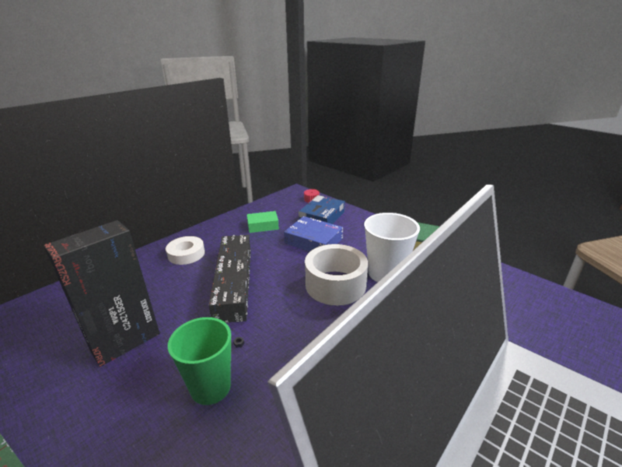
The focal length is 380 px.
The vector from the surface at (x=559, y=219) to the surface at (x=114, y=251) has a length of 248.4 cm.
Seen from the camera, the cup seen at (x=200, y=345) lies at a depth of 45.1 cm.
Between the surface at (x=135, y=235) and the box seen at (x=105, y=289), the one lying at greater depth is the surface at (x=135, y=235).
Seen from the camera, the surface at (x=559, y=219) lies at a depth of 224.1 cm.
